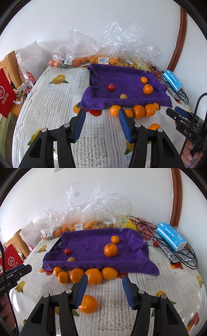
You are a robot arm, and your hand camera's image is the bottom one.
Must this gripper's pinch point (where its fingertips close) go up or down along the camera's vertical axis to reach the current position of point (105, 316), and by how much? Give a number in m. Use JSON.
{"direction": "down", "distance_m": 0.091}

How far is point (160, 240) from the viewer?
293mm

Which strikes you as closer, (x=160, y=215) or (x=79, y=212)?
(x=79, y=212)

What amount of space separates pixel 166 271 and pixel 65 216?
0.442 meters

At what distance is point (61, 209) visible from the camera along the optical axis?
16.97 inches

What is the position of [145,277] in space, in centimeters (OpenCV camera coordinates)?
(11.2, 6.0, 19.7)

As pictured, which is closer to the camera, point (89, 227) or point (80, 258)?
point (80, 258)

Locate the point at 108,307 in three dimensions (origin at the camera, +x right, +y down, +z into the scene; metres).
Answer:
(0.008, 0.114, 0.148)

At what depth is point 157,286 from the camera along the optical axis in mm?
171

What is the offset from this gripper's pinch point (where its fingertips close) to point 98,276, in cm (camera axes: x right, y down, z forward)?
(-1.5, 1.0, 5.0)

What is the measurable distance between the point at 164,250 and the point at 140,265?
0.542 feet

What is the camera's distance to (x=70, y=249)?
304 millimetres

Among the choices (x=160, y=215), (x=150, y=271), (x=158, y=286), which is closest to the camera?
(x=158, y=286)

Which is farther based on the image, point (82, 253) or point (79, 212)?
point (79, 212)

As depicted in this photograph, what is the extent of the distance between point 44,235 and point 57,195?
0.970 ft

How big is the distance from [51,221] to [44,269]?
0.246m

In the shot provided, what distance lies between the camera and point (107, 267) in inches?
7.79

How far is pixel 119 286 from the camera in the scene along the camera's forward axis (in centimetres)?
18.8

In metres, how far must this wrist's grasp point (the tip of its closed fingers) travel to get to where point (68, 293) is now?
0.070

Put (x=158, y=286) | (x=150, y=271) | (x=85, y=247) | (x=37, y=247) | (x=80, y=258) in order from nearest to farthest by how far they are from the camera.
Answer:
(x=158, y=286) < (x=150, y=271) < (x=80, y=258) < (x=85, y=247) < (x=37, y=247)

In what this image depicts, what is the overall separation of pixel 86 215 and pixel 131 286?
37.4cm

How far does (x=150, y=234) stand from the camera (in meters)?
0.315

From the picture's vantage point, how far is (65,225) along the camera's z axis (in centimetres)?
42.5

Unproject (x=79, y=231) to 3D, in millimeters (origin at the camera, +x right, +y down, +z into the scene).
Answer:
(-123, -117, 354)

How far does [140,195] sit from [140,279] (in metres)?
0.486

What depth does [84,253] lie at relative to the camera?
0.279m

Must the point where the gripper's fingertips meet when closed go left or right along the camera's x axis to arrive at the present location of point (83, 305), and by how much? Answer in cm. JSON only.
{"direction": "left", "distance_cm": 4.3}
